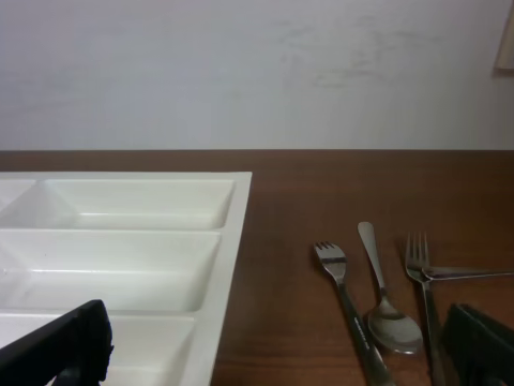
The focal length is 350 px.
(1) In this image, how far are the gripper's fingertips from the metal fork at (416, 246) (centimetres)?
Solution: About 33.6 centimeters straight-line.
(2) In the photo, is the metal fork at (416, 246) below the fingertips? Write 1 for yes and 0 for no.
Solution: 0.
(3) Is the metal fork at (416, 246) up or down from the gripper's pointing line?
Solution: The gripper should go down.
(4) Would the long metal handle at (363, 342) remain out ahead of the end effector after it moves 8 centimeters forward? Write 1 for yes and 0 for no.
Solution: 1
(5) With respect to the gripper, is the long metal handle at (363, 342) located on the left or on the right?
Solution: Right, I think.
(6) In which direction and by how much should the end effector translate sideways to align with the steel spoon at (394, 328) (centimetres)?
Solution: 9.3 centimeters to the right, more or less.
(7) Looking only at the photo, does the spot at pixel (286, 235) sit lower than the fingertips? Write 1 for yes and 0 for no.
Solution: 0.
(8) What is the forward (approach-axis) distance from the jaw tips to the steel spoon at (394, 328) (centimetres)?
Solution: The steel spoon at (394, 328) is 13.5 centimeters ahead.
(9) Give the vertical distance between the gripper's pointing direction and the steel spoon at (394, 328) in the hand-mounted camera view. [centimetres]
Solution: Should be 14.3 centimeters down.
